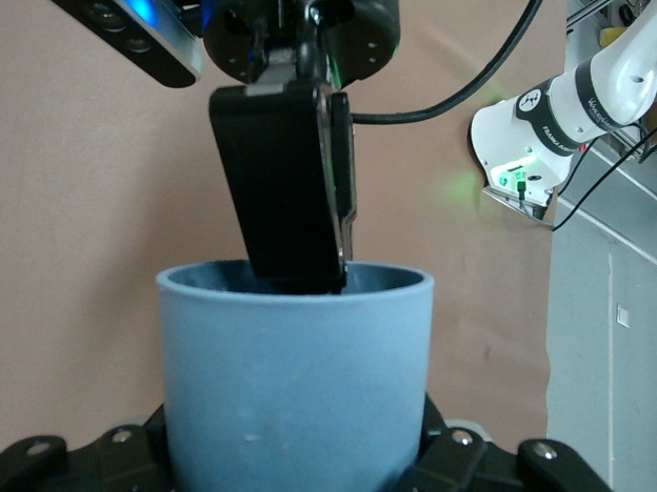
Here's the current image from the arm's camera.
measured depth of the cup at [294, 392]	8.6 centimeters
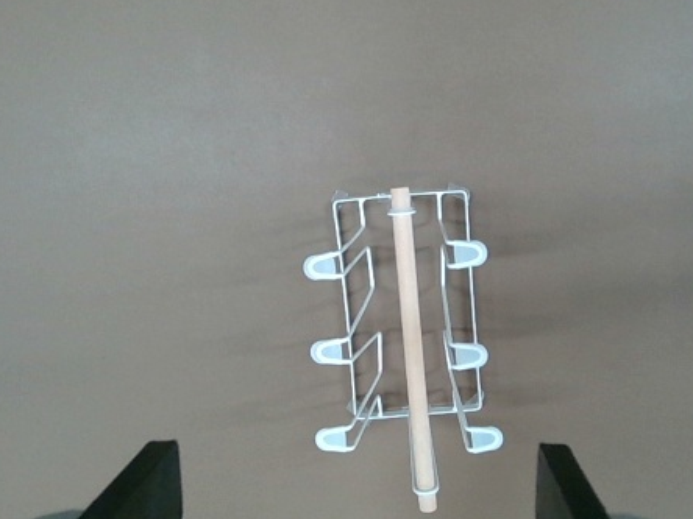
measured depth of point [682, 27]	55.3 centimeters
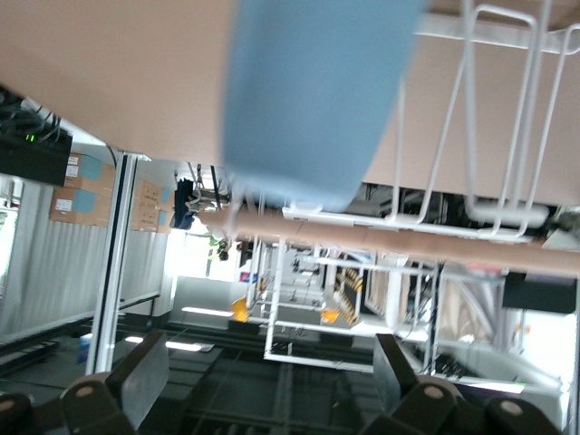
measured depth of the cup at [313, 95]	12.8 centimeters
